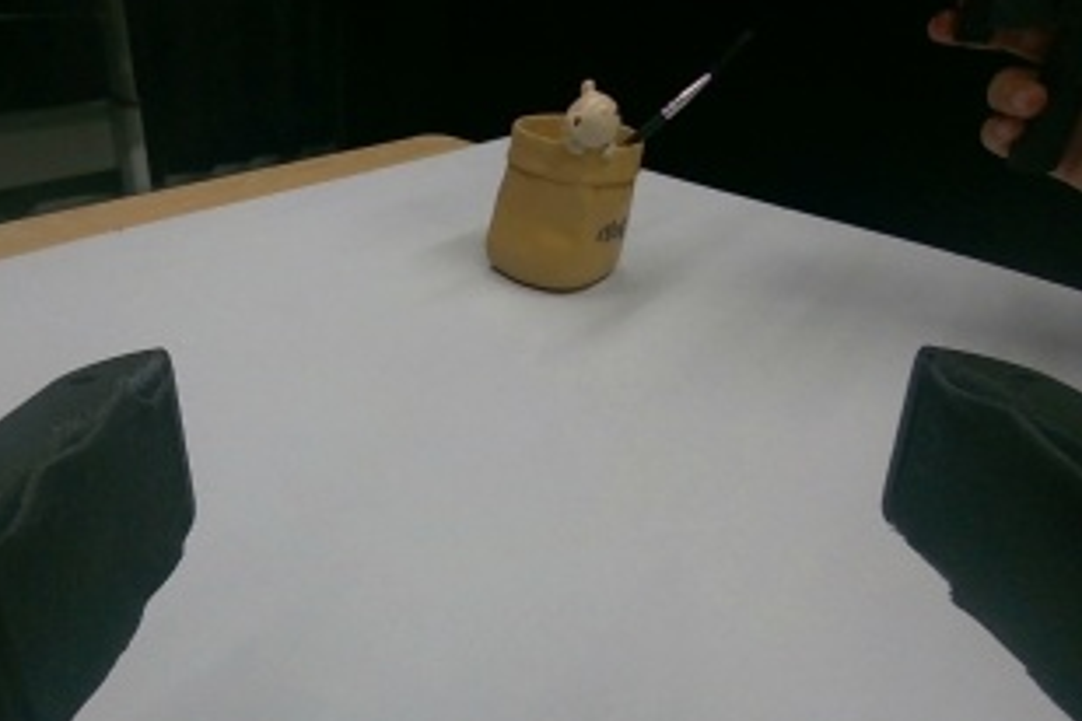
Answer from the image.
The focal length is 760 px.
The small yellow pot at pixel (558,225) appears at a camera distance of 39.7 cm.
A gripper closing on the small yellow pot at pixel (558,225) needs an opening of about 7.0 cm.
